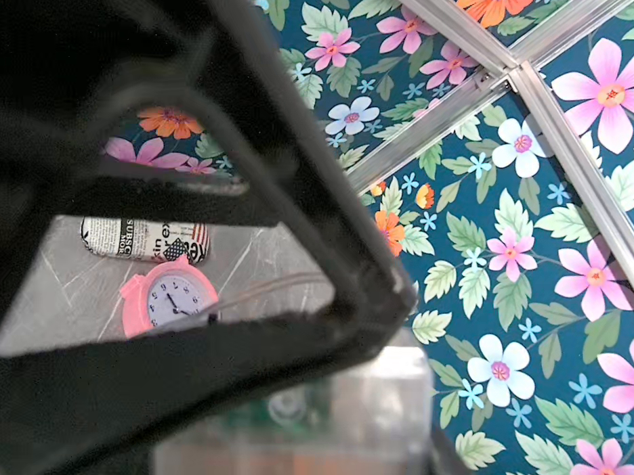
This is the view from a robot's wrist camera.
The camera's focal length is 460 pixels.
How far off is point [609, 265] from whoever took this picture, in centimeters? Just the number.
60.1

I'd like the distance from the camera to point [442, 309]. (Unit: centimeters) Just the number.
73.6

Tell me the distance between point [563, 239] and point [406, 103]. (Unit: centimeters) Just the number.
27.6

